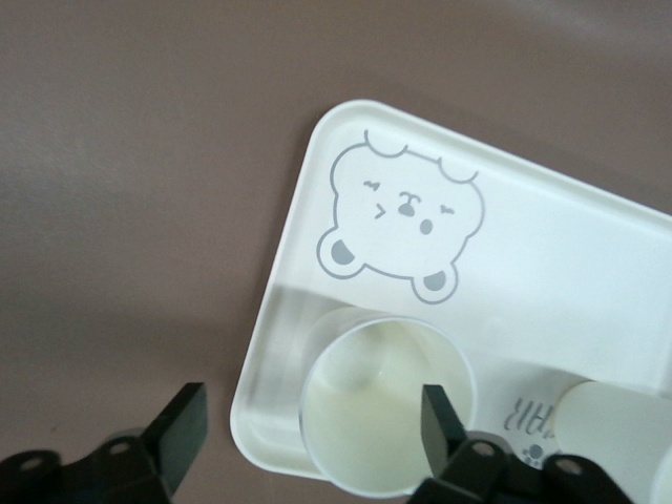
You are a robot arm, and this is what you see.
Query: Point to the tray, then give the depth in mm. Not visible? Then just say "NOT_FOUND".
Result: column 566, row 274, 277 millimetres
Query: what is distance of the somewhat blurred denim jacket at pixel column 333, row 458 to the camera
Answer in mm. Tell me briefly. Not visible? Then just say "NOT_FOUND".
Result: NOT_FOUND
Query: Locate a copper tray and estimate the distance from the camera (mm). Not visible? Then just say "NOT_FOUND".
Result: NOT_FOUND
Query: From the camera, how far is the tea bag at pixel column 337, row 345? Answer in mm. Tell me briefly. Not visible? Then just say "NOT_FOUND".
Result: NOT_FOUND
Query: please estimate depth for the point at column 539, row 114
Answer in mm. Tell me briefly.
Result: The camera is 268 millimetres from the point at column 539, row 114.
